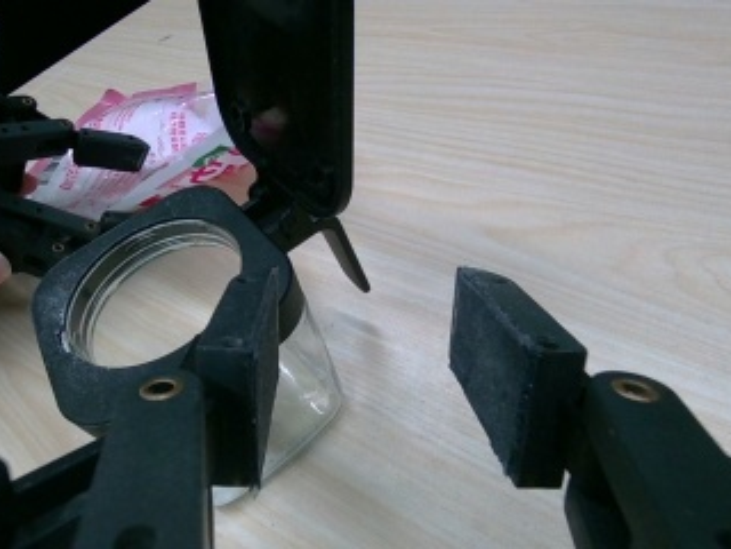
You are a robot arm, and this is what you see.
How far is the jar @ (183, 319) from me, looking through this camera in centimetres? No need to be exact. Tell me briefly.
24 centimeters.
How far is the surface at (99, 124) from me, looking through this camera in centimetres? No need to be exact. Tell me briefly.
34 centimeters.
How far is the surface at (432, 339) from me, looking through this camera in centimetres? No need to be exact. Tell me briefly.
21 centimeters.
How far is the surface at (343, 390) from me, looking through this camera in centimetres? No need to be exact. Tell me briefly.
21 centimeters.
How far is the surface at (215, 444) from me, looking through this camera in centimetres? No need to be exact. Tell me briefly.
7 centimeters.
How far is the surface at (464, 145) from me, looking through this camera in centimetres? No need to be exact. Tell me briefly.
29 centimeters.
What is the depth value of the surface at (697, 56) in centimetres? No need to be exact. Tell me briefly.
It's roughly 31 centimeters from the lens.
